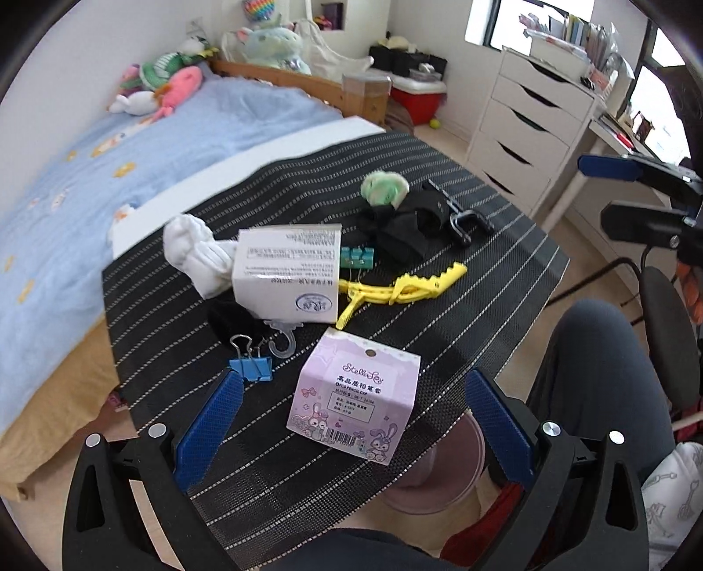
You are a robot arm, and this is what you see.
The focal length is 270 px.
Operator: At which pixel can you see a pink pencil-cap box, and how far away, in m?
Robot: [356, 402], 0.136 m
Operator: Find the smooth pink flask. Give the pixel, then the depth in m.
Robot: This image doesn't seem to have a smooth pink flask in it.
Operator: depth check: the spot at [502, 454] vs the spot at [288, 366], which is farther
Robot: the spot at [288, 366]
